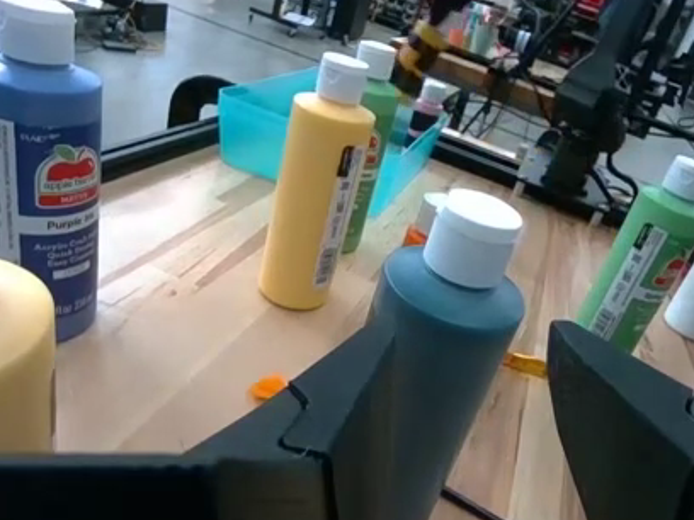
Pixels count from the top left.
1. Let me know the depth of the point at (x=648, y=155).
3086 mm
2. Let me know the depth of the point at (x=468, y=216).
162 mm
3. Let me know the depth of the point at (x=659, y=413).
64 mm
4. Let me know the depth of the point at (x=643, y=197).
344 mm
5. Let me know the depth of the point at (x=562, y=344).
93 mm
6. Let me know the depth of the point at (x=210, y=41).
3852 mm
